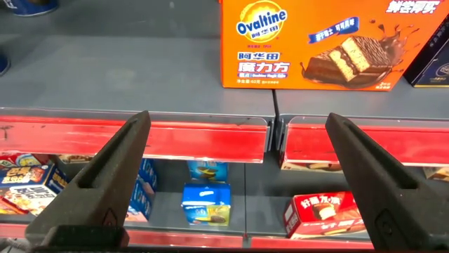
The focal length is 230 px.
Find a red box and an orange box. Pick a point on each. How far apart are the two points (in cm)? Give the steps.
Red box: pixel (321, 214), depth ≈ 46.7 cm
Orange box: pixel (325, 44), depth ≈ 21.0 cm
Offset in the image plane ≈ 27.8 cm
Depth offset = 46.7 − 21.0 = 25.7 cm
Straight-line distance = √(offset in the image plane² + depth offset²) = √(27.8² + 25.7²) = 37.9 cm
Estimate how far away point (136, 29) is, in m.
0.327
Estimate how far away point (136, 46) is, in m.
0.303
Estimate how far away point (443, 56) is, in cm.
22.5
